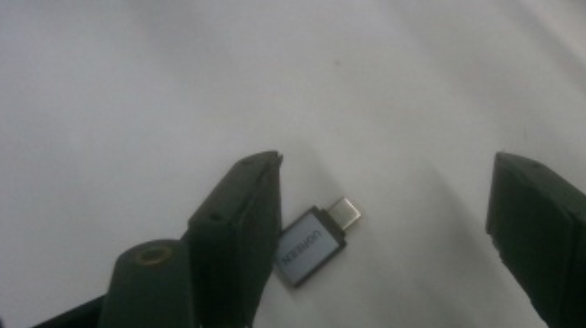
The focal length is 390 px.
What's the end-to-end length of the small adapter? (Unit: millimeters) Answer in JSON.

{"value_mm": 28}

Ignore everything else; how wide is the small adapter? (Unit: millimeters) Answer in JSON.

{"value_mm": 13}

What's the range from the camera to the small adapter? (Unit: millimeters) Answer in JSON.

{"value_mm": 107}

